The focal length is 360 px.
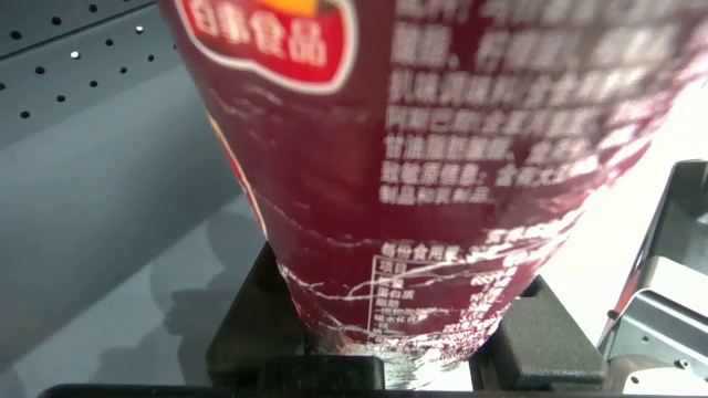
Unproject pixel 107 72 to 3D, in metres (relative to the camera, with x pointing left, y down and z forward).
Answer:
(0.191, -0.102, 0.278)

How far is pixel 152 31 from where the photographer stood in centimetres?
28.8

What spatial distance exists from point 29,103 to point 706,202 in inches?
25.81

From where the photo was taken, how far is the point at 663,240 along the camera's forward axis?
381 mm

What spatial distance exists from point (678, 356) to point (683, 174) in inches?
9.44

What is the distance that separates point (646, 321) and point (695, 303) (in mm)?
42

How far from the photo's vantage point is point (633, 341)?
1.152 feet

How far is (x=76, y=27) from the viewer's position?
0.814 feet

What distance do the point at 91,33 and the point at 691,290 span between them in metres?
0.558

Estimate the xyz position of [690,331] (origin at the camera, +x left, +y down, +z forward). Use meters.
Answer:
(-0.314, 0.119, 0.333)

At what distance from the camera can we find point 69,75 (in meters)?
0.259

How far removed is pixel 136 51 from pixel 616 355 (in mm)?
518

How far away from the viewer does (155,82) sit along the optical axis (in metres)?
0.301

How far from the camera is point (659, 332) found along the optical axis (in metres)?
0.345

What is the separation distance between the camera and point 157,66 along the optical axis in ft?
1.002

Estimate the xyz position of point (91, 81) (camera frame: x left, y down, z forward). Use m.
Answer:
(0.200, -0.093, 0.272)

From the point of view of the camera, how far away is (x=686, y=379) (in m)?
0.314
